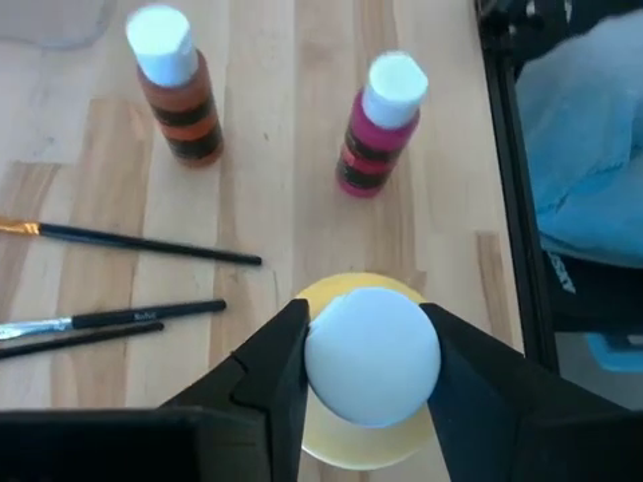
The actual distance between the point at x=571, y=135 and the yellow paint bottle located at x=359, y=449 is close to 15 in.
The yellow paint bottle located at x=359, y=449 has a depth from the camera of 4 in.
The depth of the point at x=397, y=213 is 11 in.
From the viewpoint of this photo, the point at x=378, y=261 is 11 in away.
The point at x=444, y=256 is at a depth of 11 in.
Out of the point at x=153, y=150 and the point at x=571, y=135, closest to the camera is the point at x=153, y=150.
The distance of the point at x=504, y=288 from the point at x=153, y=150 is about 9 in.
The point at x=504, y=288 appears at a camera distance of 11 in.
